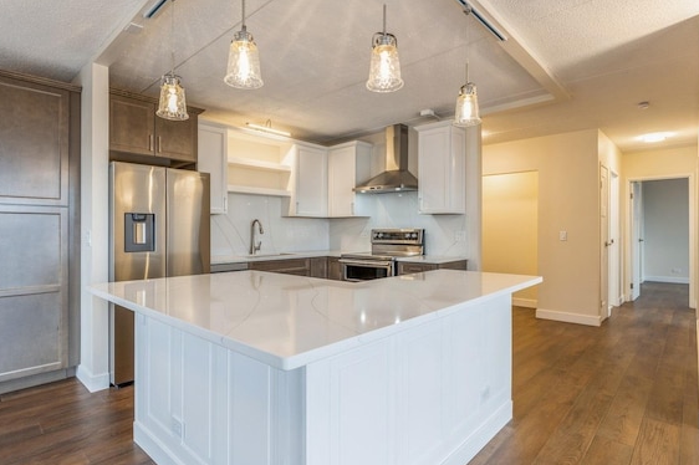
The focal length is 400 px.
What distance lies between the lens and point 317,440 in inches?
50.6

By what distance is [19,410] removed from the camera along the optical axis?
2.59 meters

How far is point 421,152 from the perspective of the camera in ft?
14.2

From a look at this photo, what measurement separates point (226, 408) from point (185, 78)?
105 inches

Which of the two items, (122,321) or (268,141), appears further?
(268,141)

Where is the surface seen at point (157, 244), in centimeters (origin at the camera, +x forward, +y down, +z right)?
(315, 9, -152)

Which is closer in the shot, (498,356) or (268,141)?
(498,356)

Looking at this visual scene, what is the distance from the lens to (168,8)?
2139 millimetres

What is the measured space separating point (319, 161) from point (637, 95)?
3.38 meters

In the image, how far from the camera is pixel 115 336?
9.80ft

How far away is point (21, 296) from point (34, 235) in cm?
44

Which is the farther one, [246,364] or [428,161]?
[428,161]

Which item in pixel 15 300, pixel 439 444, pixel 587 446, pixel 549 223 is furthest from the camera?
pixel 549 223

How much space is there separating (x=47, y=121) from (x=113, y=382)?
2.00 meters

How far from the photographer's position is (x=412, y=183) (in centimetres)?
444

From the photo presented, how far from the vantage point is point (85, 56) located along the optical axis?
2751 mm

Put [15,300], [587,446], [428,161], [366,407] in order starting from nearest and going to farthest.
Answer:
[366,407]
[587,446]
[15,300]
[428,161]

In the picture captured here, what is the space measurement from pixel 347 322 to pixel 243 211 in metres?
3.67

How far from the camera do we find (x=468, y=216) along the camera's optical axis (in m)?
4.30

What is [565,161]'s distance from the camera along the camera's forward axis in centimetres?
497

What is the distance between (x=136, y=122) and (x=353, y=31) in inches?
76.5

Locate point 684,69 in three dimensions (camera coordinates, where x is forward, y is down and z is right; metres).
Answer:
(2.93, -1.22, 2.50)

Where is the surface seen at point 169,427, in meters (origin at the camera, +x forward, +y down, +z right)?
(1.91, 0.92, -0.85)
